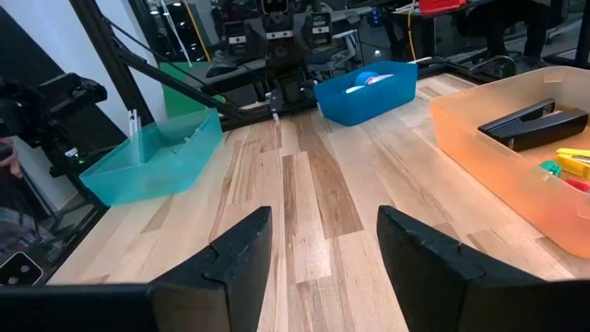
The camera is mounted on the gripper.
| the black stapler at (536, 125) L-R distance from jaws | Right by 28 centimeters. |
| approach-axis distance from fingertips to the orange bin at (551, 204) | 12 centimeters. |
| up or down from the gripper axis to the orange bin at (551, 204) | Down. |
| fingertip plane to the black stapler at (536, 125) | 26 centimeters. |
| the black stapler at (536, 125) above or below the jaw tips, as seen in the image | Above. |
